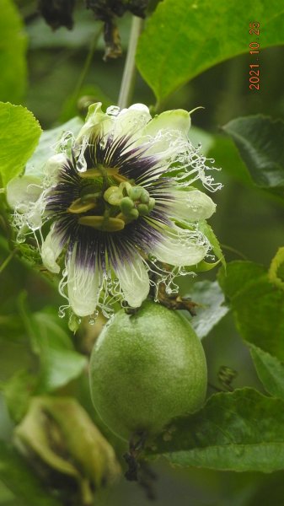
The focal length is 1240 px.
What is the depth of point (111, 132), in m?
0.451
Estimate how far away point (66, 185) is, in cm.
45.5
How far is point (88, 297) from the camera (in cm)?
45.4
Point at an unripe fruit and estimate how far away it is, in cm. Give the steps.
Position in the image: (146, 370)
Endpoints: (122, 438), (169, 309)
Apparent size = √((169 − 122)² + (438 − 309)²) = 137 px
Real size ≈ 5.0 cm
Depth = focal length × real size / apparent size = 1240 × 5.0 / 137 = 45.3 cm
